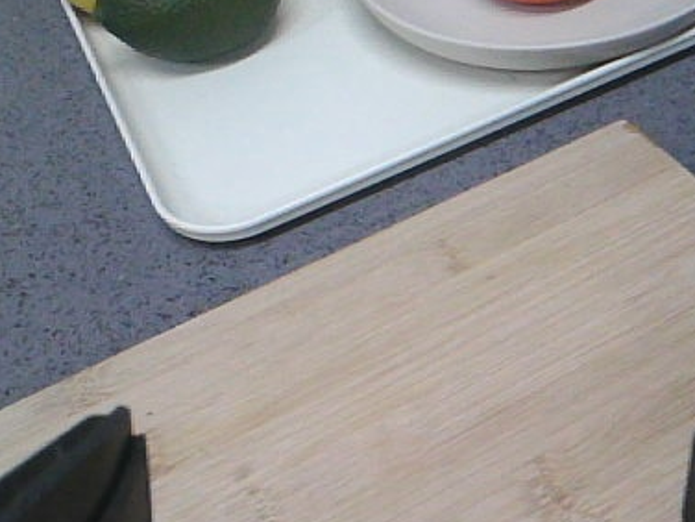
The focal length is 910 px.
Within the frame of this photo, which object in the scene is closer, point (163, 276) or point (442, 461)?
point (442, 461)

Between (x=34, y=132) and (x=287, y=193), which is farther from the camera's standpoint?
(x=34, y=132)

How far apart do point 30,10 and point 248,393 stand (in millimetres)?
304

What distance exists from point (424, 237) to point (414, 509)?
0.106 metres

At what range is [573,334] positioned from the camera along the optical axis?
29.6cm

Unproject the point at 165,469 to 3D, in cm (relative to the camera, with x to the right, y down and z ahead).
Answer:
(-5.6, 6.4, 28.7)

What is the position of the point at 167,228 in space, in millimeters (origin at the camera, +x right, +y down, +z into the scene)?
(-74, -13, 381)

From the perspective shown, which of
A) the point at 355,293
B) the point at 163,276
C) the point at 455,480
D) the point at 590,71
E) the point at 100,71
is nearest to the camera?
the point at 455,480

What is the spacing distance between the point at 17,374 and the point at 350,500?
142mm

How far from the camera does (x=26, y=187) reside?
41.0cm

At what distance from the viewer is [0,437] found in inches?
11.95

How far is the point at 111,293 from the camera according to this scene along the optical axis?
361 millimetres

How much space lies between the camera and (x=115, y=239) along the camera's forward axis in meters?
0.381

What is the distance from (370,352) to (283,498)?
5.7 centimetres

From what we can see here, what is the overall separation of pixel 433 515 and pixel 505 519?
0.021 m

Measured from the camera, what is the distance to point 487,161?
0.378 m

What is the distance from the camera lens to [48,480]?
95 mm

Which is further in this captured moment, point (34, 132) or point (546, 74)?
point (34, 132)

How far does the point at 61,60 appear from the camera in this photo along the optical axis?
0.472m

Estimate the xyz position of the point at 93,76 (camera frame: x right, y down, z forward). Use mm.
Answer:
(-124, -90, 459)

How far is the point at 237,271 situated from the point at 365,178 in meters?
0.062

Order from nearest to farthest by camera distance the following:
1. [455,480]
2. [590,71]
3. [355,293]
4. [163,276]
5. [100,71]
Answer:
1. [455,480]
2. [355,293]
3. [163,276]
4. [590,71]
5. [100,71]

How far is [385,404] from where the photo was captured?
290mm
